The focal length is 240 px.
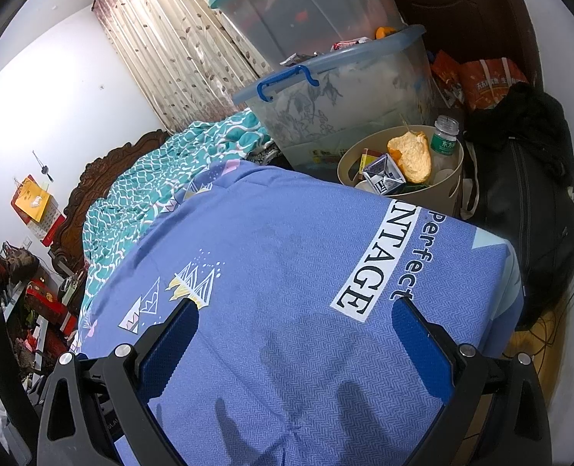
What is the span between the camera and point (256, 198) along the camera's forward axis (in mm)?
428

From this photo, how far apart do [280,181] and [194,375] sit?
33.9 cm

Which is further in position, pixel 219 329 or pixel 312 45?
pixel 312 45

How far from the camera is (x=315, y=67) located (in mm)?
372

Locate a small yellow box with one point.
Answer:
[367,155]

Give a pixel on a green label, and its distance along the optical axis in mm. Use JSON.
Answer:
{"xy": [444, 137], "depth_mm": 288}

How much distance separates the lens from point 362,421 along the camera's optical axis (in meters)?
0.12

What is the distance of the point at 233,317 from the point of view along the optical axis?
0.25 meters

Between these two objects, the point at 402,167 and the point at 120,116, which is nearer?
the point at 402,167

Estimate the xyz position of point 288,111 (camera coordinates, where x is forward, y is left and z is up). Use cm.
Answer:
(53.4, -0.3, 29.9)

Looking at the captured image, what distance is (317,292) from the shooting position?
22.2 cm

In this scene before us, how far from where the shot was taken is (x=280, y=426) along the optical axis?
13.9 cm

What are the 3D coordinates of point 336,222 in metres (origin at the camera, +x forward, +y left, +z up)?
(0.278, -0.058, 0.013)

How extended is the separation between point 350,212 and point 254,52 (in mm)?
1315

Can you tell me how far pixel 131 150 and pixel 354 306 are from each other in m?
2.62

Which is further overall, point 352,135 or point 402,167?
point 352,135

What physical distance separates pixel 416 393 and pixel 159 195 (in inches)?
47.97

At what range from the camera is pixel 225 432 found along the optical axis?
0.15 meters

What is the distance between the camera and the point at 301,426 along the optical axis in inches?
5.25
